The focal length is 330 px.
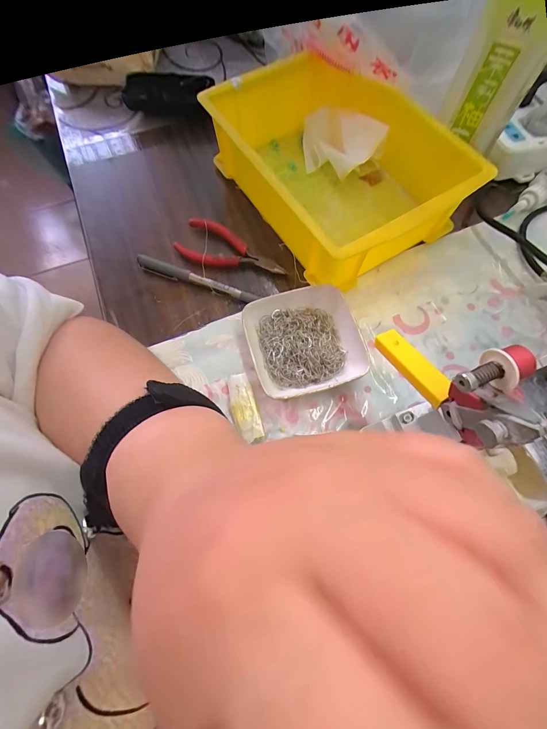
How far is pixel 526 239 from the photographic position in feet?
1.14

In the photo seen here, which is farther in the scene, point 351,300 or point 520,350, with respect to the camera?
point 351,300

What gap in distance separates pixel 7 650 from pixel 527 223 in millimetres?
505

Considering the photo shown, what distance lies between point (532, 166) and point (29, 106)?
127.0cm

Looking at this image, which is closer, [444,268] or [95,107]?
[444,268]

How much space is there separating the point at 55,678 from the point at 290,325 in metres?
0.25

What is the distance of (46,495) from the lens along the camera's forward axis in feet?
0.49

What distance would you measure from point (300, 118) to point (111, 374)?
0.39 metres

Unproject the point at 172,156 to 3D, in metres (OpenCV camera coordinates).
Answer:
(-0.132, -0.272, 0.426)

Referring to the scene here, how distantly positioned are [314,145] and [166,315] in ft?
0.86

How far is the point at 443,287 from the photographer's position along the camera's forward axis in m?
0.33

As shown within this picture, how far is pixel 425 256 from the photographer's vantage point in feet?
1.13

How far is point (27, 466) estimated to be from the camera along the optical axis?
0.14m

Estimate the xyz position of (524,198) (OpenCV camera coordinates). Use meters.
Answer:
(0.268, -0.178, 0.349)

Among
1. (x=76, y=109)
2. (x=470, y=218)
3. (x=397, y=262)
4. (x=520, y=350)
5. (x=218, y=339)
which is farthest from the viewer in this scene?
(x=76, y=109)

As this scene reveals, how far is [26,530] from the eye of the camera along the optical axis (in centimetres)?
13.3

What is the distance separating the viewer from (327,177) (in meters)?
0.37

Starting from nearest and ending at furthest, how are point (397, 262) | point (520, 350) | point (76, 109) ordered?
point (520, 350), point (397, 262), point (76, 109)

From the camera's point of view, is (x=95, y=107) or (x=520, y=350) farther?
(x=95, y=107)

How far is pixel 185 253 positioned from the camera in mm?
336

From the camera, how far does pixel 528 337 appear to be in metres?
0.30

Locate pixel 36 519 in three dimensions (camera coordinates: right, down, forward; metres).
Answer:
(-0.100, 0.066, 0.138)

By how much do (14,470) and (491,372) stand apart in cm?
21.3
